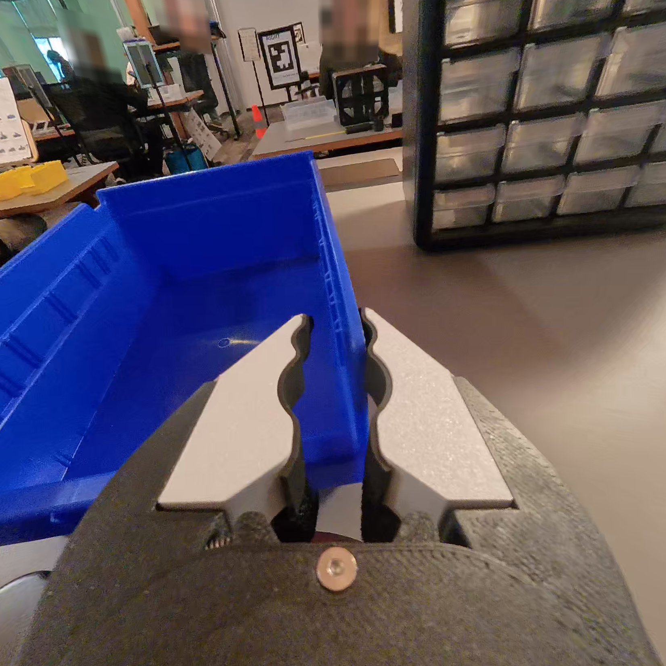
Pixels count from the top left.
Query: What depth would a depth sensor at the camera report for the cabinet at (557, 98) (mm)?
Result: 263 millimetres
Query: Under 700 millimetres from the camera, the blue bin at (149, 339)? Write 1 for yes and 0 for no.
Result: 1
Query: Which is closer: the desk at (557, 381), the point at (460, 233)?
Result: the desk at (557, 381)
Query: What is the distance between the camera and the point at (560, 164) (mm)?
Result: 293 millimetres
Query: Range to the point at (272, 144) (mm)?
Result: 1758 millimetres
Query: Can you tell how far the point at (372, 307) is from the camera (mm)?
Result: 295 millimetres
